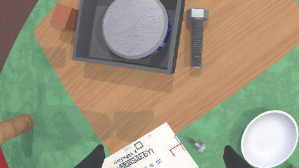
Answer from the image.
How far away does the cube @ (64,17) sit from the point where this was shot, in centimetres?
26.0 centimetres.
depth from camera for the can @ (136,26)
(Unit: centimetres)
23.0 centimetres.
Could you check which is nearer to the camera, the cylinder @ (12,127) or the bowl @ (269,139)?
The bowl.
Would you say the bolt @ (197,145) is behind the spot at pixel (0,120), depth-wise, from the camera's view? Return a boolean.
False
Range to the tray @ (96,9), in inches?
10.9 inches.
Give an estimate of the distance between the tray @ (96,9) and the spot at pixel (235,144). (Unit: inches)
11.1 inches.
